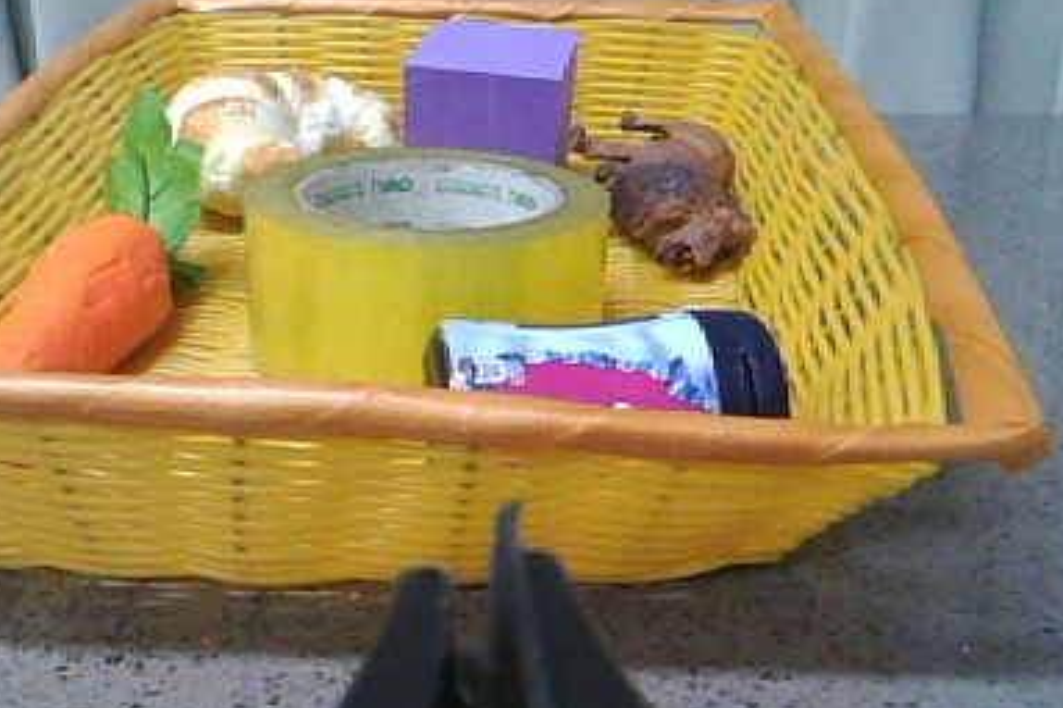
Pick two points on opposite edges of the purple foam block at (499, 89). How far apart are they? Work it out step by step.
Actual size: about 6.2 cm
Edge pixels: (407, 81), (573, 96)
Size in the image = sqrt((573 - 407)^2 + (96 - 81)^2) = 167 px
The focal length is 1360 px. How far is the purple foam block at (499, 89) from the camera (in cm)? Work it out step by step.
Depth = focal length * actual size / size in the image = 1360 * 6.2 / 167 = 50.5 cm
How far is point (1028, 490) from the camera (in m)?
0.355
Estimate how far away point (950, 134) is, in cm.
70.3
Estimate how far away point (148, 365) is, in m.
0.413
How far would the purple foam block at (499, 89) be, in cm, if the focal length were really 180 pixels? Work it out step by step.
Depth = focal length * actual size / size in the image = 180 * 6.2 / 167 = 6.7 cm
